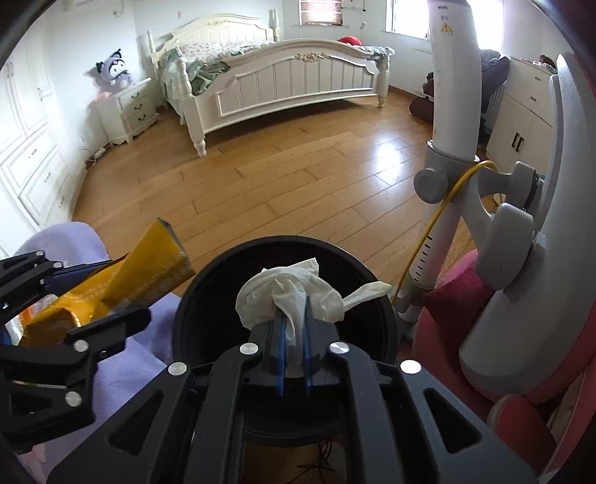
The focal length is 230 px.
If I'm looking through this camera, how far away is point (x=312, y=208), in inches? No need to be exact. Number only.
38
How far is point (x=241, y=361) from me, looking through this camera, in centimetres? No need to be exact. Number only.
7
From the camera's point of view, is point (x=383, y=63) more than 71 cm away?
yes
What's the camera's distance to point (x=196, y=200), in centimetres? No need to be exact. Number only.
103
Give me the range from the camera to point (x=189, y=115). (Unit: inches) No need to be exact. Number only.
42
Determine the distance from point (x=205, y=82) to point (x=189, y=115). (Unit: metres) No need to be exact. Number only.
0.22
